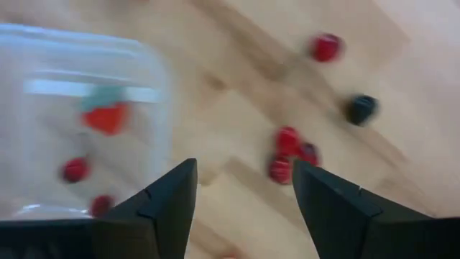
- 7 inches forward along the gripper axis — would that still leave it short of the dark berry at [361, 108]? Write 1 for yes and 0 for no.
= 0
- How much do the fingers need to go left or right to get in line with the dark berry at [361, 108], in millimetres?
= right by 108
